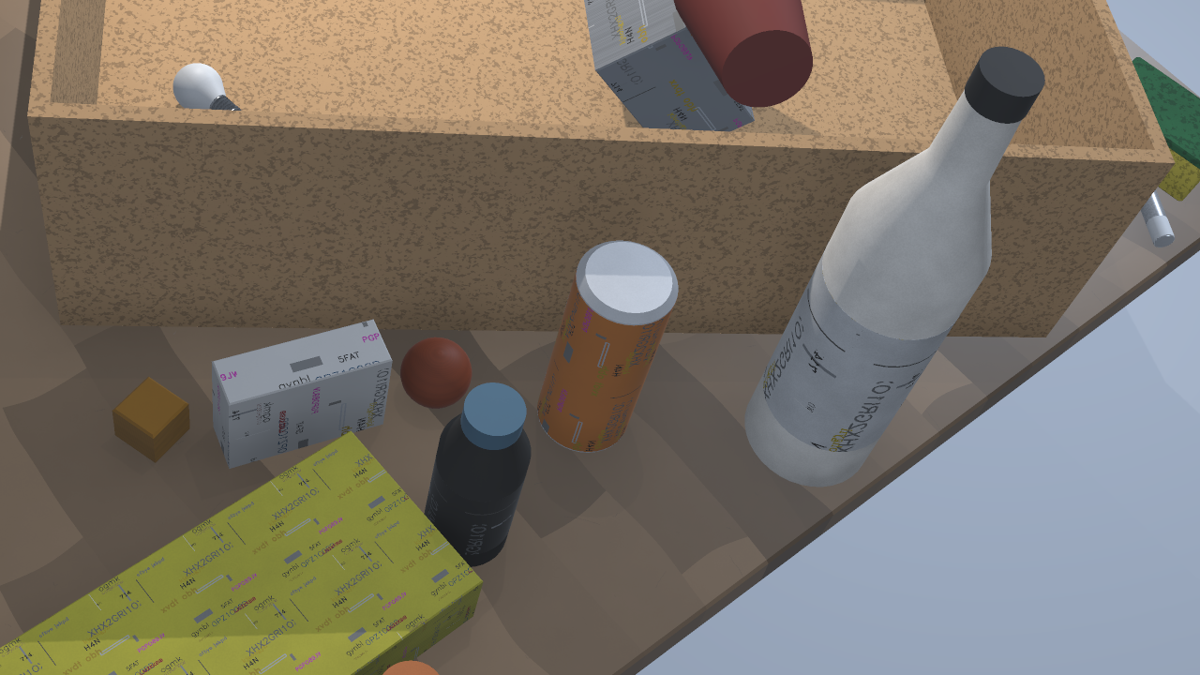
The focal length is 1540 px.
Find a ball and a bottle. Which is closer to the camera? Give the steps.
Ball: at (436, 372), depth ≈ 84.1 cm
Bottle: at (889, 287), depth ≈ 74.2 cm
Comparison: 74.2 < 84.1
Closer to the camera: bottle
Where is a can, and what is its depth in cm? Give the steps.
Location: (606, 344)
Opposite edges: (558, 329), (651, 364)
Apparent size = √((651 − 558)² + (364 − 329)²) = 99 px
True size ≈ 5.1 cm
Distance from the camera = focal length × true size / apparent size = 1540 × 5.1 / 99 = 79.3 cm
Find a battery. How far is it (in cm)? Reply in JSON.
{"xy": [1157, 221], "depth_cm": 105.1}
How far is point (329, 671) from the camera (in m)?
0.727
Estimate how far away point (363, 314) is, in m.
0.881
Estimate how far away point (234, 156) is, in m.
0.759
